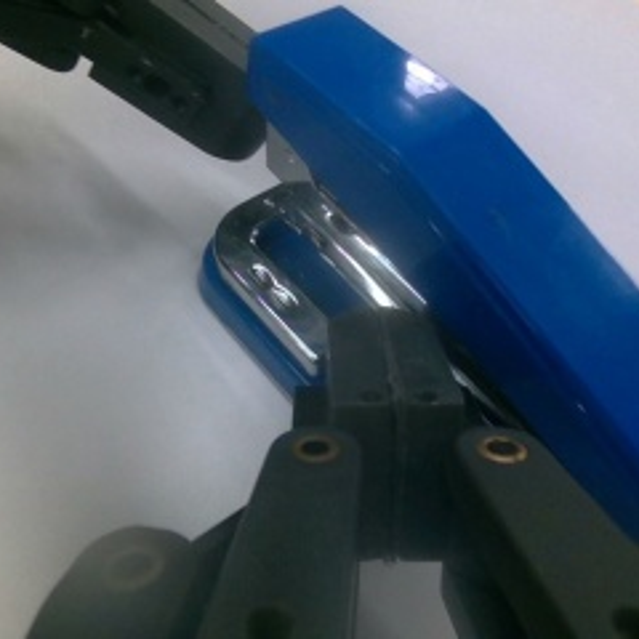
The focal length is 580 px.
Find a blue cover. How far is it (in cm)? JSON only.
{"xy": [616, 392], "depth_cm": 8.4}
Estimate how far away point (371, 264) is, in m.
0.11
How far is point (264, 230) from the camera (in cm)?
13.3
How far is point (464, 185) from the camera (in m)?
0.09
